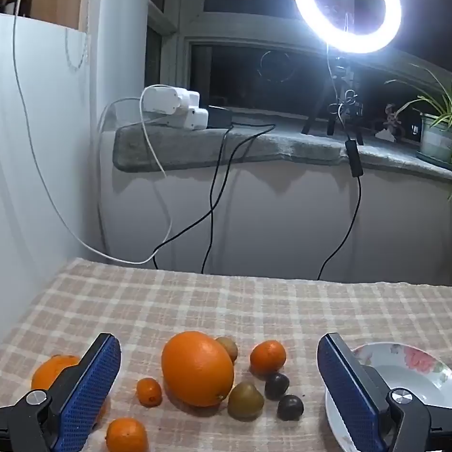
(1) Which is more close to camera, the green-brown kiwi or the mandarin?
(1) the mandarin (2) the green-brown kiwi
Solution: (1)
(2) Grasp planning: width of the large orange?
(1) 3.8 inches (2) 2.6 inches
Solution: (2)
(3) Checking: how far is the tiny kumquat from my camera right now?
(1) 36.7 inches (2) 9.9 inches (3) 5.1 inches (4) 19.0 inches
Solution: (2)
